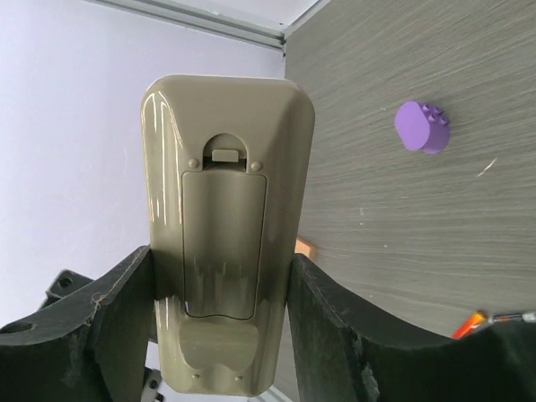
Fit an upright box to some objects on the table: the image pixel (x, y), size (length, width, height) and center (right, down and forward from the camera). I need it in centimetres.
purple plastic block: [419, 126]; [6.0, 4.3, 3.2]; [18.1, -8.5, 47.1] cm

